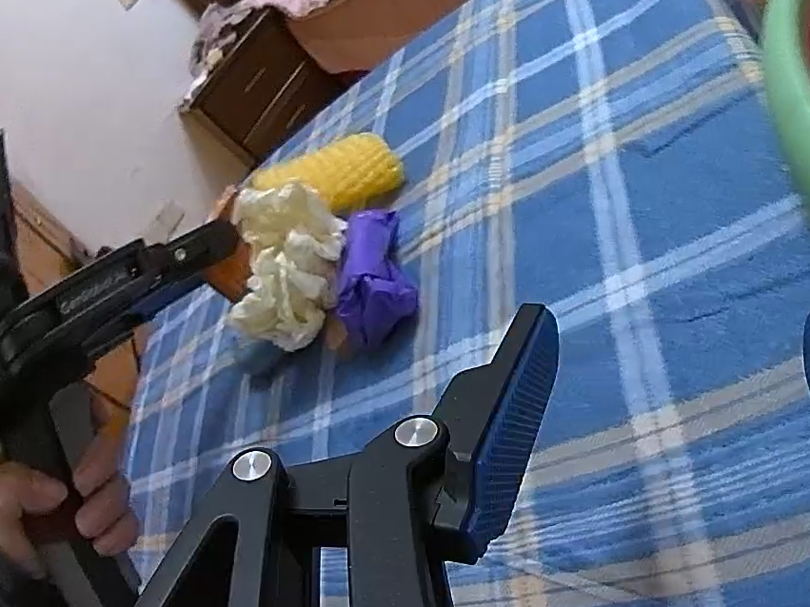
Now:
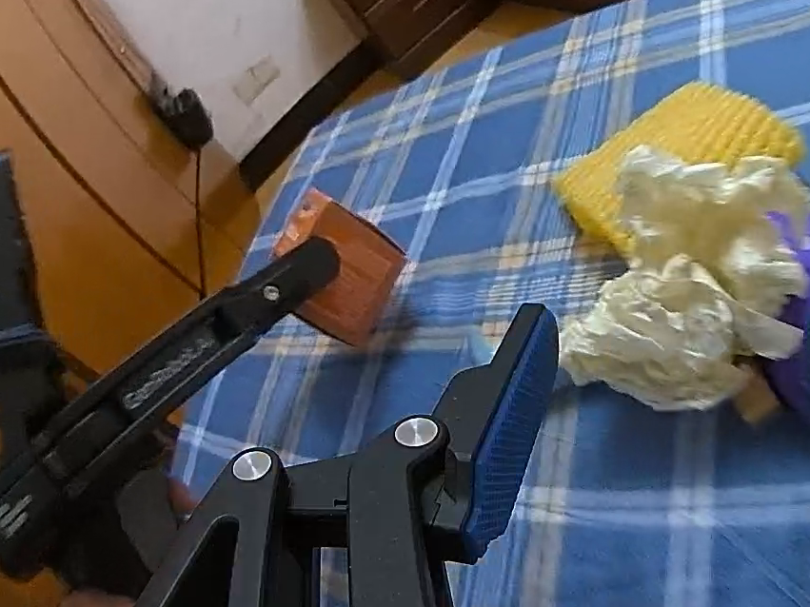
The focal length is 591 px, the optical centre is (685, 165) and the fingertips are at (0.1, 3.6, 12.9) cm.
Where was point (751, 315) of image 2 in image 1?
[293, 273]
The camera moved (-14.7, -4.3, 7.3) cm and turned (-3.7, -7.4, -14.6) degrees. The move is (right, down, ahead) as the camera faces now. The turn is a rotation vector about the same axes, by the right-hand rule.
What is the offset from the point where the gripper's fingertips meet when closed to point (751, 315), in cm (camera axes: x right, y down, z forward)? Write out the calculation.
Match in image 1: (293, 273)
Lens distortion: too large to triangulate
Depth: about 13.7 cm
Right of the camera = (x - centre x) * depth / focal length = (751 - 685) * 13.7 / 591 = 1.5 cm
Down from the camera = (y - centre y) * depth / focal length = (315 - 165) * 13.7 / 591 = 3.5 cm
Offset = (right, down, depth) - fingertips = (1.5, 3.5, 13.7) - (0.1, 3.6, 12.9) = (1.4, -0.1, 0.8) cm
Between the fingers? maybe
